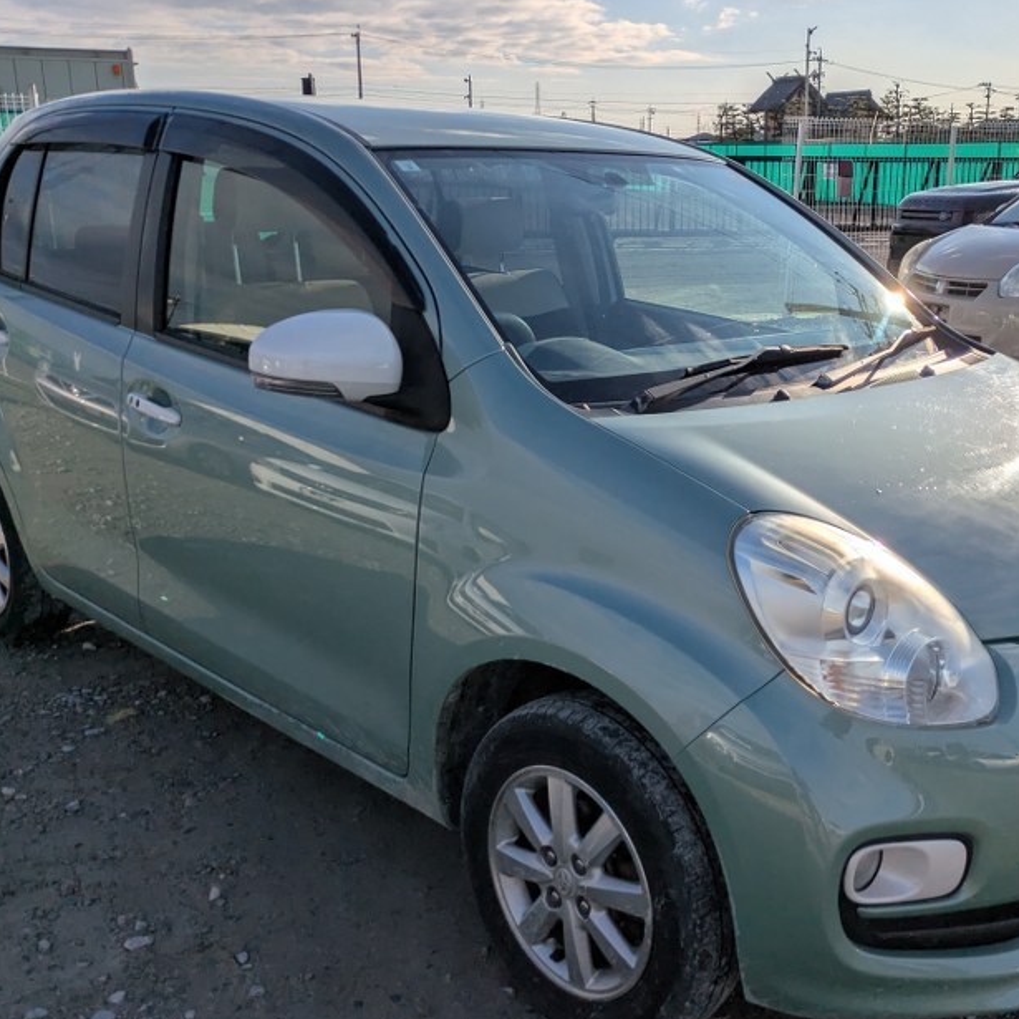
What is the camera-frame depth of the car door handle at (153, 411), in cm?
271.3
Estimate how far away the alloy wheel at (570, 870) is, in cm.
210.9
